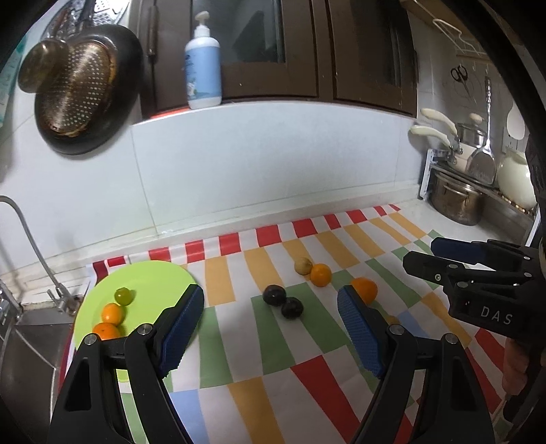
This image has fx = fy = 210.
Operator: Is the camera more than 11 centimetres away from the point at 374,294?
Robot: yep
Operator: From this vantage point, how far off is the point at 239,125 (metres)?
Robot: about 0.31 metres
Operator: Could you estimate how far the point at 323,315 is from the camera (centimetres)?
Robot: about 24 centimetres
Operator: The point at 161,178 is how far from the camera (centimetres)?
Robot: about 30 centimetres
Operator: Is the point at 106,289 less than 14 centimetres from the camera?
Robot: nope
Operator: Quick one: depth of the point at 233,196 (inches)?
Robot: about 14 inches
